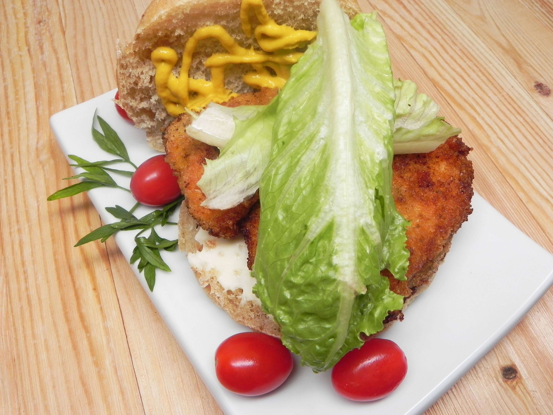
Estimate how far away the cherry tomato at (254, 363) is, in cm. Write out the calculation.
Edge pixels: (215, 363), (293, 363)
Physical span ≈ 3.3 cm
Apparent span = 293 - 215 = 78 px
Focal length ≈ 460 px
Depth = focal length × physical span / apparent span = 460 × 3.3 / 78 = 19.5 cm
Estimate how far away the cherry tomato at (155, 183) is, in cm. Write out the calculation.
Edge pixels: (145, 161), (169, 203)
Physical span ≈ 2.6 cm
Apparent span = √((169 - 145)² + (203 - 161)²) = 48 px
Depth = focal length × physical span / apparent span = 460 × 2.6 / 48 = 24.9 cm
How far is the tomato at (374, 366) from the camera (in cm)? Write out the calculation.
Edge pixels: (332, 369), (407, 369)
Physical span ≈ 3.2 cm
Apparent span = 407 - 332 = 75 px
Depth = focal length × physical span / apparent span = 460 × 3.2 / 75 = 19.6 cm
